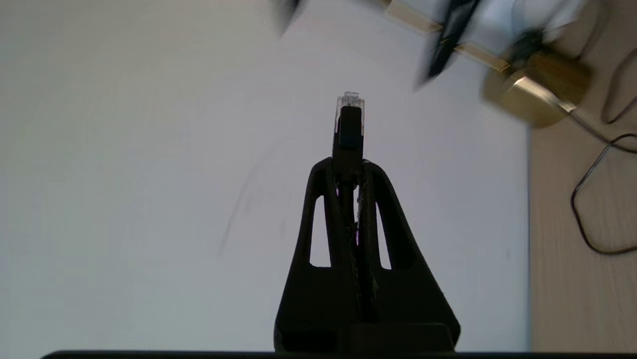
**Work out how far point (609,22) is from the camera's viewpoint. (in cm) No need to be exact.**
Roughly 52 cm.

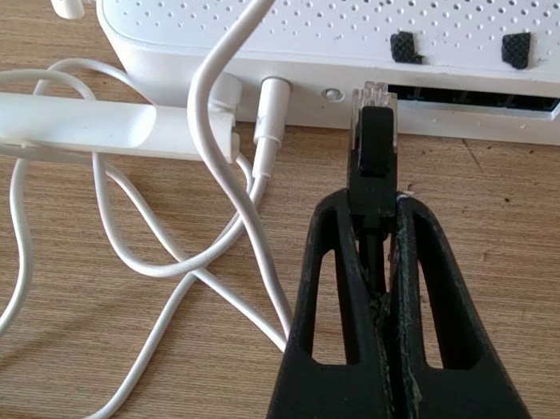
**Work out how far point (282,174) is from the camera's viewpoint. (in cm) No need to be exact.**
Roughly 16 cm.

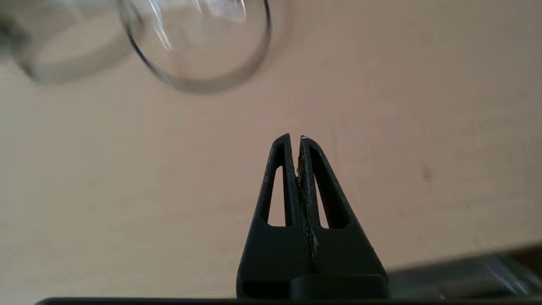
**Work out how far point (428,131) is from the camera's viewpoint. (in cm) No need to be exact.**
Roughly 27 cm.

